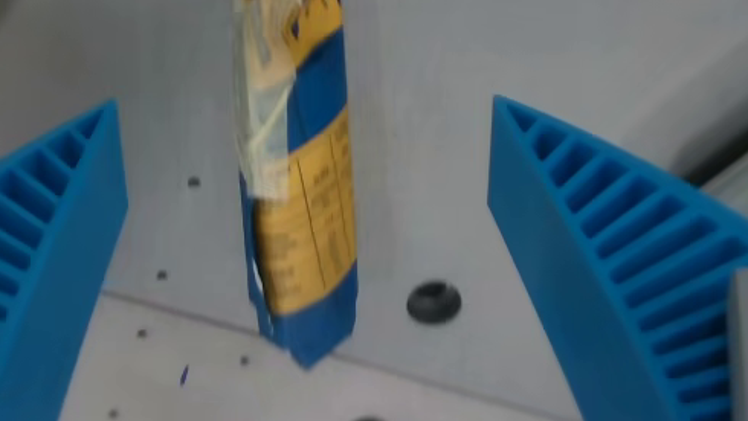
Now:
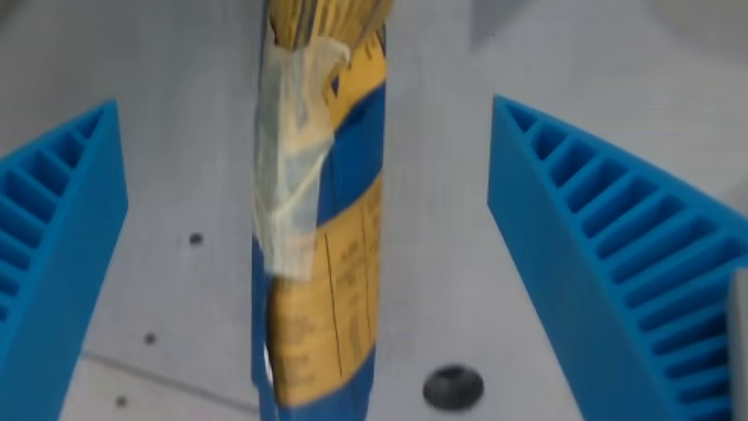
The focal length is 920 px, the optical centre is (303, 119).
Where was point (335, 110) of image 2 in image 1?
[296, 51]
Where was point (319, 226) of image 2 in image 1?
[291, 153]
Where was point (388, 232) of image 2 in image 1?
[361, 163]
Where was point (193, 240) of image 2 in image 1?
[191, 183]
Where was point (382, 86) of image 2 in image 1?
[339, 30]
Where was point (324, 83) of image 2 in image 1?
[283, 27]
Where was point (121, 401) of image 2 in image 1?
[141, 333]
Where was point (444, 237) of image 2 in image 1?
[412, 164]
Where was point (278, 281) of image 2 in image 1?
[259, 203]
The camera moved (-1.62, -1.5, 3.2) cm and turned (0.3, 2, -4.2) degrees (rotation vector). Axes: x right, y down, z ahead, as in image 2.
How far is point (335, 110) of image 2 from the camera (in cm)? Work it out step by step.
Same point in image 1: (296, 51)
Lens distortion: small
Corrected for the turn = (296, 51) rotated by (-0.3, -2, 4.2) degrees = (269, 54)
Disparity in x = 269 - 335 = -66 px
Pixels from centre = 269 - 303 = -34 px
Depth = (focal length * move right - pixels from centre * move ahead) / disparity = (920 * (-1.62) - (-34) * 3.2) / (-66) = (-1490.4 - (-108.8)) / (-66) = -1381.6 / (-66) = 20.9 cm
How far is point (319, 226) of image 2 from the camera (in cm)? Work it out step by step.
Same point in image 1: (291, 153)
Lens distortion: small
Corrected for the turn = (291, 153) rotated by (-0.3, -2, 4.2) degrees = (256, 156)
Disparity in y = 156 - 226 = -70 px
Pixels from centre = 156 - 119 = 37 px
Depth = (focal length * move down - pixels from centre * move ahead) / disparity = (920 * (-1.5) - 37 * 3.2) / (-70) = (-1380 - 118.4) / (-70) = -1498.4 / (-70) = 21.4 cm
